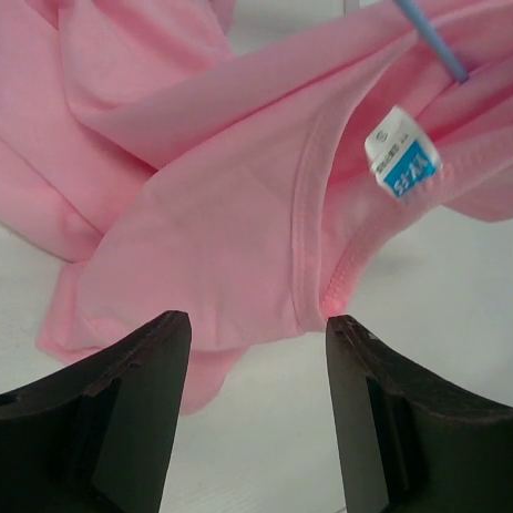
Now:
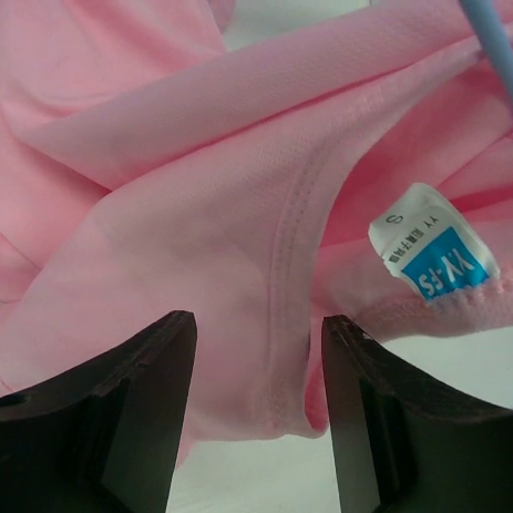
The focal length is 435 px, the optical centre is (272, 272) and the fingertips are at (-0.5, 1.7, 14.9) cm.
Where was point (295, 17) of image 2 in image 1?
[282, 18]
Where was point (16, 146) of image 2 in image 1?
[83, 135]
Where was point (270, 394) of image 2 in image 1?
[297, 304]
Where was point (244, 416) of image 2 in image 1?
[279, 319]
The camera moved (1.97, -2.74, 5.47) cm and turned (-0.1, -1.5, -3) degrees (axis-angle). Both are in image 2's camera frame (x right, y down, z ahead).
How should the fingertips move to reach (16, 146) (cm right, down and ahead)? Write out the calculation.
Match in image 1: (83, 135)
Lens distortion: small
Corrected for the turn = (83, 135) rotated by (0.1, 1.5, 3) degrees = (104, 126)
Parallax in x = 104 − 16 = 88 px
Pixels from centre = 104 − 272 = -168 px
Depth = (focal length × move right − pixels from centre × move ahead) / parallax = (435 × 1.97 − (-168) × 5.47) / 88 = (856.95 − (-918.96)) / 88 = 1775.91 / 88 = 20.2 cm
Right of the camera ≈ -12.1 cm
Down from the camera ≈ -5.9 cm
Offset = (right, down, depth) − fingertips = (-12.1, -5.9, 20.2) − (-0.5, 1.7, 14.9) = (-11.6, -7.6, 5.3) cm
Would the fingertips close on that exact spot? no
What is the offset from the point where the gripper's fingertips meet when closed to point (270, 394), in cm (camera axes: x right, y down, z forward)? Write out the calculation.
Match in image 1: (297, 304)
Lens distortion: small
Corrected for the turn = (297, 304) rotated by (0.1, 1.5, 3) degrees = (307, 305)
Parallax in y = 305 − 394 = -89 px
Pixels from centre = 305 − 272 = 33 px
Depth = (focal length × move down − pixels from centre × move ahead) / parallax = (435 × (-2.74) − 33 × 5.47) / (-89) = (-1191.9 − 180.51) / (-89) = -1372.41 / (-89) = 15.4 cm
Right of the camera = (x − centre x) × depth / focal length = (270 − 272) × 15.4 / 435 = -0.1 cm
Down from the camera = (y − centre y) × depth / focal length = (394 − 272) × 15.4 / 435 = 4.3 cm
Offset = (right, down, depth) − fingertips = (-0.1, 4.3, 15.4) − (-0.5, 1.7, 14.9) = (0.4, 2.6, 0.5) cm
Would the fingertips close on that exact spot? no
